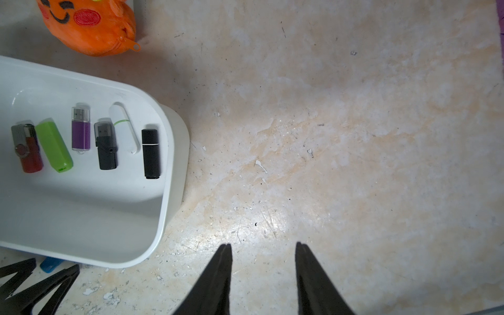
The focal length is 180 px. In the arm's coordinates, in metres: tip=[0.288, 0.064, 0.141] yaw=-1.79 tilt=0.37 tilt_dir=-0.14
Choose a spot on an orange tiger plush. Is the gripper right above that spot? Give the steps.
Orange tiger plush: at (93, 25)
Going straight down, the gripper lands at: (259, 187)
Offset right in the image: about -0.157 m
Offset up in the image: about 0.157 m
Image right, in the arm's axes = (cos(yaw), sin(yaw)) = (cos(-1.79), sin(-1.79)) = (-0.217, -0.976)
Image up, in the arm's axes = (-sin(yaw), cos(yaw)) = (0.976, -0.217)
Move = offset right * image right + offset up * image up = -0.157 * (-0.217, -0.976) + 0.157 * (0.976, -0.217) = (0.187, 0.119) m
New position = tip + move = (0.288, 0.064) + (0.187, 0.119) = (0.475, 0.183) m
Distance to move = sqrt(0.187^2 + 0.119^2) = 0.222 m
Lined up (within 0.02 m)? 0.222 >= 0.02, so no
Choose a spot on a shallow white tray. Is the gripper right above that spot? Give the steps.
Shallow white tray: at (86, 214)
Going straight down, the gripper lands at: (259, 187)
Offset right in the image: about -0.213 m
Offset up in the image: about -0.029 m
Image right, in the arm's axes = (cos(yaw), sin(yaw)) = (cos(-1.79), sin(-1.79)) = (-0.217, -0.976)
Image up, in the arm's axes = (-sin(yaw), cos(yaw)) = (0.976, -0.217)
Move = offset right * image right + offset up * image up = -0.213 * (-0.217, -0.976) + (-0.029) * (0.976, -0.217) = (0.018, 0.214) m
New position = tip + move = (0.288, 0.064) + (0.018, 0.214) = (0.306, 0.278) m
Distance to move = sqrt(0.018^2 + 0.214^2) = 0.215 m
Lined up (within 0.02 m)? 0.215 >= 0.02, so no
